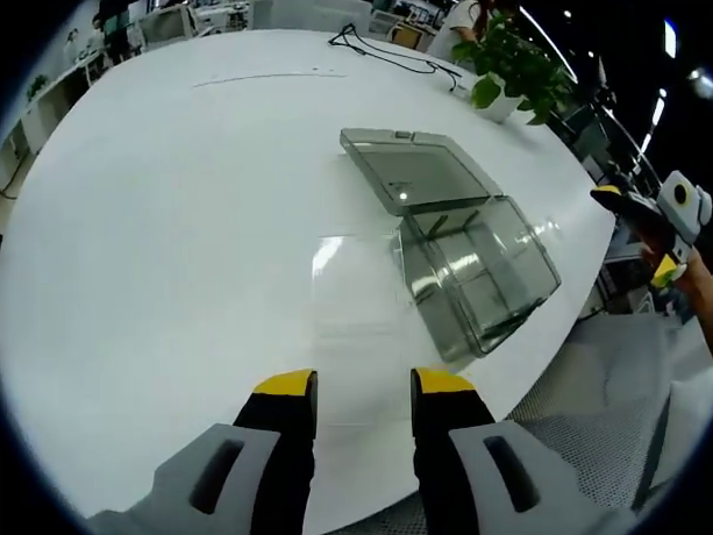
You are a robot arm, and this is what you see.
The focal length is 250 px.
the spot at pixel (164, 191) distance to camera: 16.8 cm.
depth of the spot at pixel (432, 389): 8.4 cm.
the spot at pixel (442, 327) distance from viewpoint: 16.4 cm.
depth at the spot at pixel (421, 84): 47.4 cm.
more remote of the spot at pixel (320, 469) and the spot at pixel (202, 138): The spot at pixel (202, 138).
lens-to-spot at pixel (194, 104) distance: 23.4 cm.
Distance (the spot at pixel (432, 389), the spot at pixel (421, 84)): 65.4 cm.
